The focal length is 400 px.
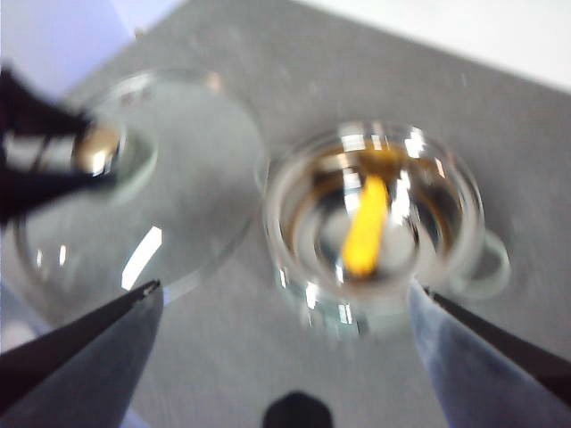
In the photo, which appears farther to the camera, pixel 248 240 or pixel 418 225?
pixel 248 240

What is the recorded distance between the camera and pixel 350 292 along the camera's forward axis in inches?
15.90

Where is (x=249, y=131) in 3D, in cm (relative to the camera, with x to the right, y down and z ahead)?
(-7.5, -14.0, 69.2)

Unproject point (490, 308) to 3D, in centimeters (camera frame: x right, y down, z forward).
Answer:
(24.5, 12.0, 50.2)

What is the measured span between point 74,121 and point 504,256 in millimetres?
519

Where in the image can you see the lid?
(135, 187)

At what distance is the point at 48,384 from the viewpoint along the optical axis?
0.244ft

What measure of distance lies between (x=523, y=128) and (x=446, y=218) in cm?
26.6

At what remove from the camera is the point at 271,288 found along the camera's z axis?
0.554m

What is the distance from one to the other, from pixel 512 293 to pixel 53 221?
684 mm

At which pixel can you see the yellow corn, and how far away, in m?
[366,227], 0.492 m

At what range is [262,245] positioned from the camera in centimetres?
58.7

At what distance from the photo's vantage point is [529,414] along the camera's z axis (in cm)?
7.9

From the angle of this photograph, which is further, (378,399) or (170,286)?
(170,286)

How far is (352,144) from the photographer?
0.505m

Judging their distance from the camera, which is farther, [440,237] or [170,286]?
[170,286]

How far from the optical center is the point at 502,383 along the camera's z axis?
87 millimetres

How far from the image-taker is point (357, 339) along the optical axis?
0.507 meters

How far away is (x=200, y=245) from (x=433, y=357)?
20.30 inches
